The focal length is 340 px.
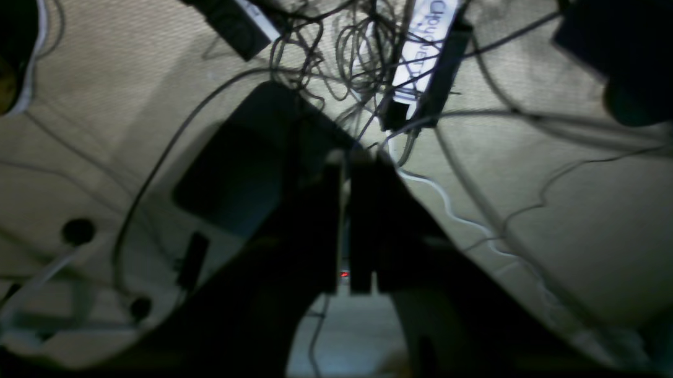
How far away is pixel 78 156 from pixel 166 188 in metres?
0.231

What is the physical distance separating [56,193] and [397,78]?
3.523 feet

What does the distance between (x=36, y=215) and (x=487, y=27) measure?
143.4 centimetres

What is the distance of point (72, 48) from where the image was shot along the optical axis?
77.0 cm

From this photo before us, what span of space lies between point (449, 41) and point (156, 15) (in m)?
0.603

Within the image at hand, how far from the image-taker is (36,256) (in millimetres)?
1282

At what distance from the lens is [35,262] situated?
1304mm

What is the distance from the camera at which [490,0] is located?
0.690 meters

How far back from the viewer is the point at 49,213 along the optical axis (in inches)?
44.36

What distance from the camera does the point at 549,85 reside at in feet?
2.644

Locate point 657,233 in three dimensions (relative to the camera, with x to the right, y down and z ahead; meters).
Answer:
(1.149, 0.159, 1.111)

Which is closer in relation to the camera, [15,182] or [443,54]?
[443,54]

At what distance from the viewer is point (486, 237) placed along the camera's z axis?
115.1 cm

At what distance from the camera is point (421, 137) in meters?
0.910

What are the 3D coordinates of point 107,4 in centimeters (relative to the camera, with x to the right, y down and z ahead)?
(-45.8, -37.1, 70.8)

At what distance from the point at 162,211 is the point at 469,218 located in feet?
3.266

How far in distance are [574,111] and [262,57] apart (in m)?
0.801

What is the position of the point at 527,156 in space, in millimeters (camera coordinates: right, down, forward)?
(552, -95, 938)

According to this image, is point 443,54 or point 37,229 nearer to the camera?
point 443,54

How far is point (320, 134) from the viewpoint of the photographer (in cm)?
85.7
